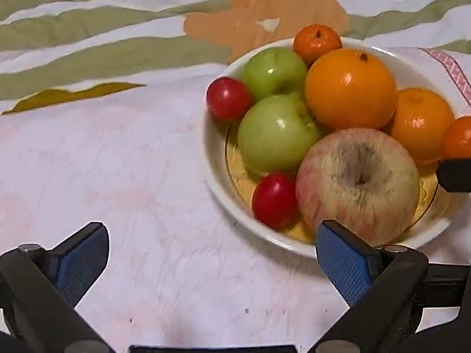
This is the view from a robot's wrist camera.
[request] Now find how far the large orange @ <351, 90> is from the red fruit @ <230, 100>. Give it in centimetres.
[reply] 8.1 cm
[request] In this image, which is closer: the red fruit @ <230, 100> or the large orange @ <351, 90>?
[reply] the large orange
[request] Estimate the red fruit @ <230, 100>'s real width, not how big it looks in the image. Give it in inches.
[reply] 1.2 in
